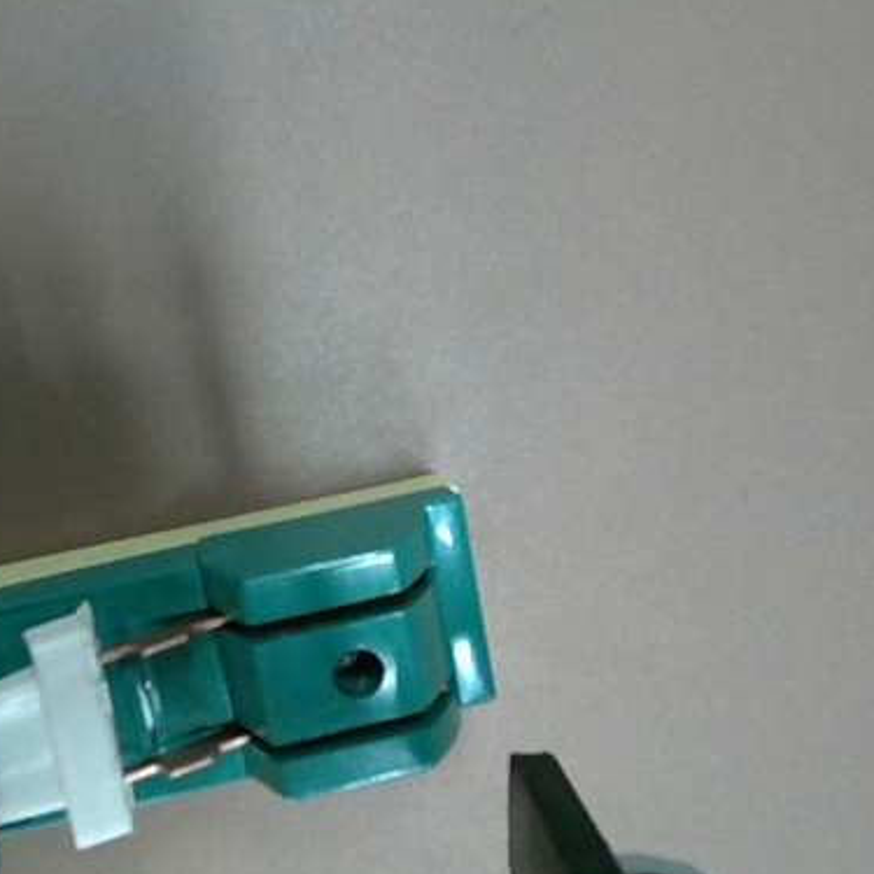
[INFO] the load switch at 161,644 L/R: Left
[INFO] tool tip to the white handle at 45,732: 4 centimeters
